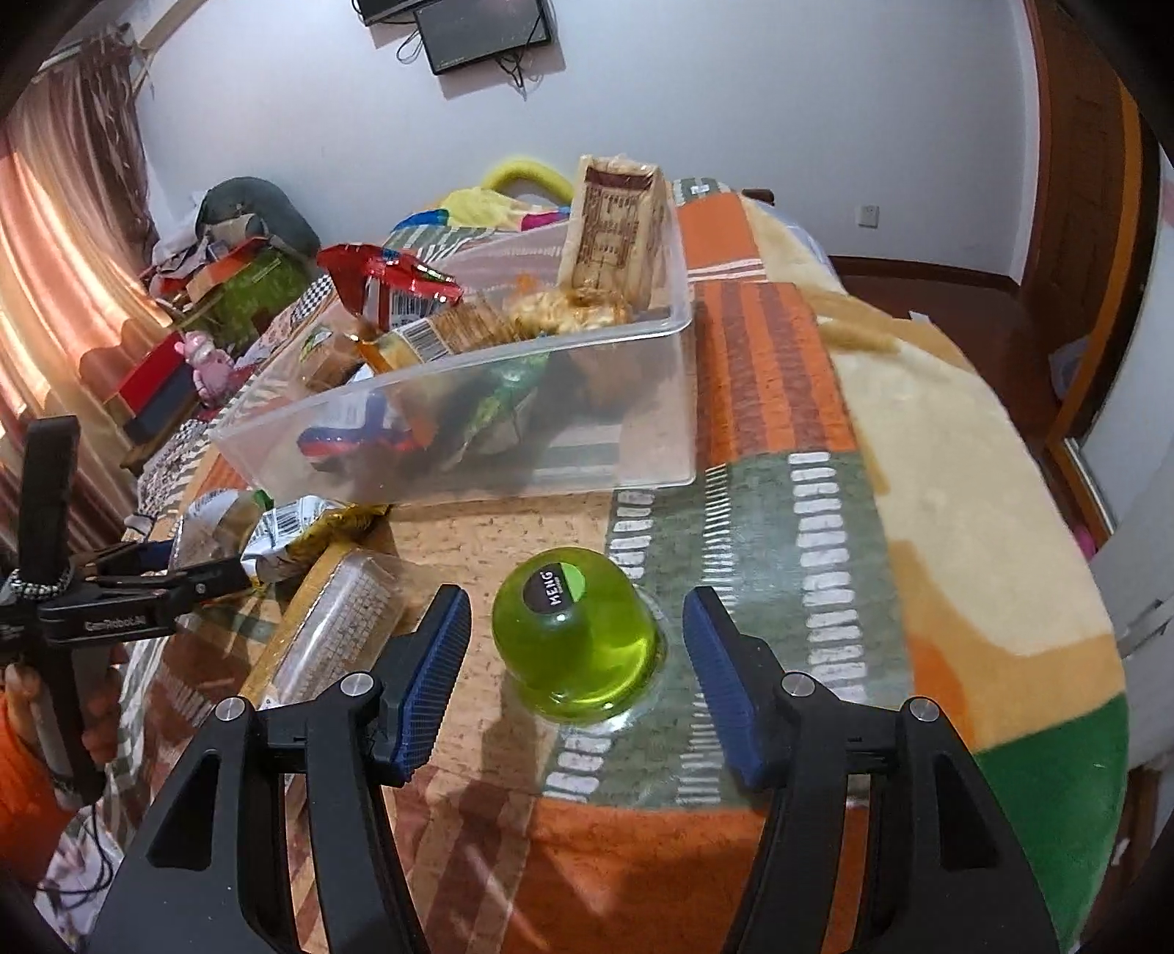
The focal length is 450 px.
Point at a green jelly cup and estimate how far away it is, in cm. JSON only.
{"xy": [573, 639], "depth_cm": 10.8}
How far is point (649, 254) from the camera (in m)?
0.18
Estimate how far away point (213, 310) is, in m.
1.18
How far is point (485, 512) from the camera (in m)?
0.19
